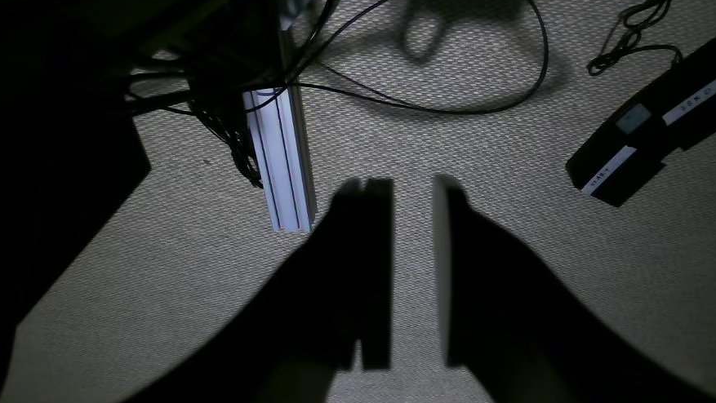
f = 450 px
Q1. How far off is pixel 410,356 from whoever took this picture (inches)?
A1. about 38.3 in

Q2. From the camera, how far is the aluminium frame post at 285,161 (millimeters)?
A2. about 706 mm

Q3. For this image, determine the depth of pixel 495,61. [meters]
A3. about 0.589 m

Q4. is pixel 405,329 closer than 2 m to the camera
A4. yep

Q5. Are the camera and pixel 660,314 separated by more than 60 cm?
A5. yep

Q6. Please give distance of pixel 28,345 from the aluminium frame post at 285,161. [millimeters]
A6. about 818 mm

